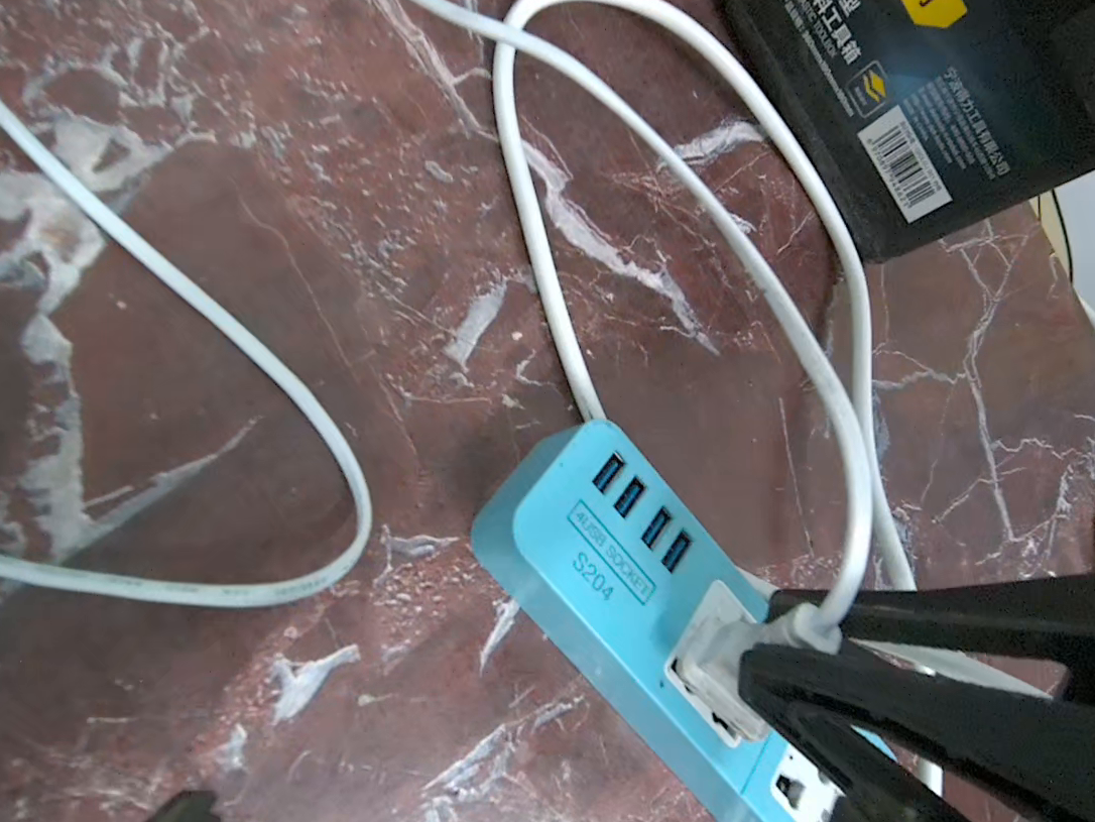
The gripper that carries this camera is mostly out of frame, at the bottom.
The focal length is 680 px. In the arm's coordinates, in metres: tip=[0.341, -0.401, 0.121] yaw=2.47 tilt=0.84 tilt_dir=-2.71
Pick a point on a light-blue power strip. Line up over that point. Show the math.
Light-blue power strip: at (590, 542)
Going straight down, the gripper lands at: (352, 723)
Offset right in the picture: about 0.056 m
Offset up in the picture: about 0.046 m
Picture right, in the arm's axes = (cos(yaw), sin(yaw)) = (cos(2.47), sin(2.47)) = (-0.783, 0.622)
Picture up, in the arm's axes = (-sin(yaw), cos(yaw)) = (-0.622, -0.783)
Move = offset right * picture right + offset up * picture up = 0.056 * (-0.783, 0.622) + 0.046 * (-0.622, -0.783) = (-0.072, -0.001) m
New position = tip + move = (0.341, -0.401) + (-0.072, -0.001) = (0.269, -0.402) m
Length of the move = sqrt((-0.072)^2 + (-0.001)^2) = 0.072 m
Lined up already (within 0.02 m)? 0.072 >= 0.02, so no
